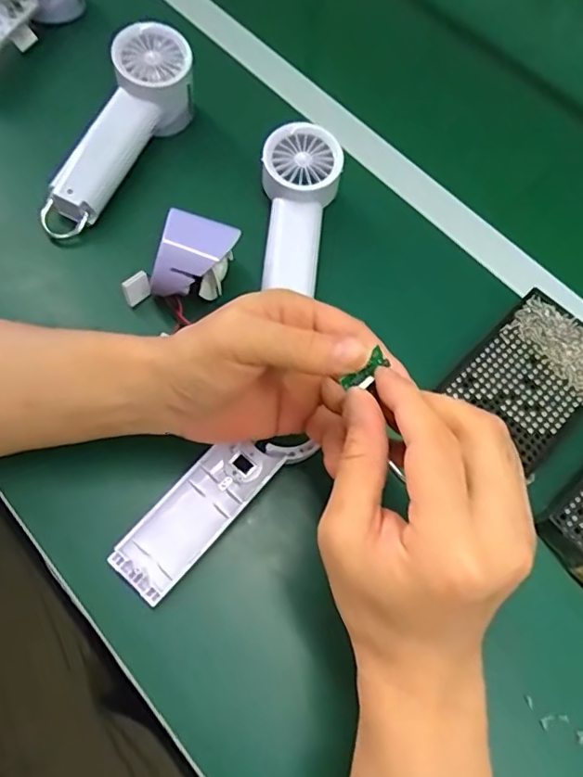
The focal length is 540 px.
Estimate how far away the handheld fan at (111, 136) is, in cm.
43.0
